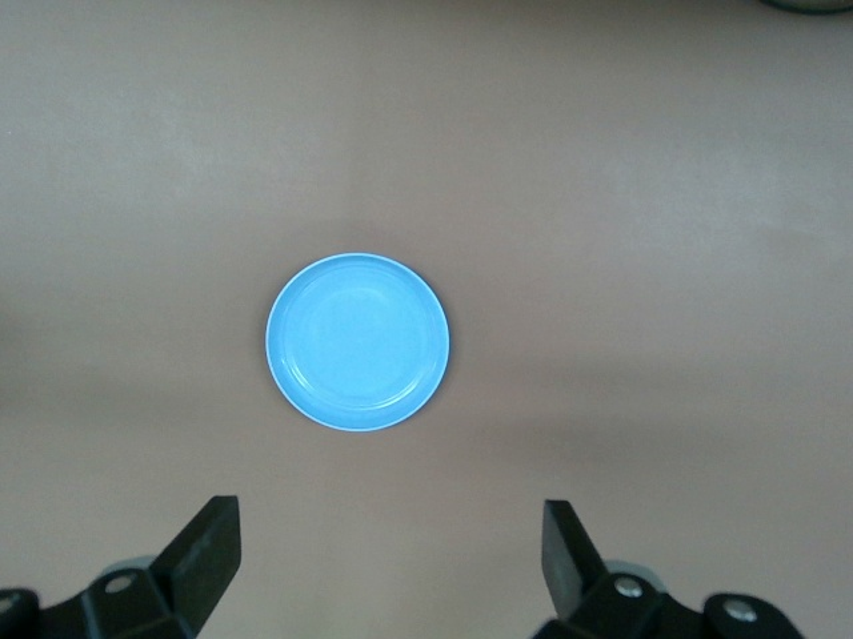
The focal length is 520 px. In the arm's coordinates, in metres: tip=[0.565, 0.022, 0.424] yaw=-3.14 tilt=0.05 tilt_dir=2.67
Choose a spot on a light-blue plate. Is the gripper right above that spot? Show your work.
Light-blue plate: at (356, 326)
Going straight down, the gripper lands at: (400, 323)
Error right in the picture ≈ -0.049 m
Error up in the picture ≈ -0.002 m
Picture right, in the arm's axes = (cos(yaw), sin(yaw)) = (cos(-3.14), sin(-3.14)) = (-1.000, -0.002)
Picture up, in the arm's axes = (-sin(yaw), cos(yaw)) = (0.002, -1.000)
Move = error right × picture right + error up × picture up = -0.049 × (-1.000, -0.002) + (-0.002) × (0.002, -1.000) = (0.049, 0.002) m
New position = tip + move = (0.565, 0.022) + (0.049, 0.002) = (0.614, 0.024) m
Distance to move = √(0.049² + 0.002²) = 0.049 m
Lined up (within 0.02 m)? 0.049 ≥ 0.02, so no
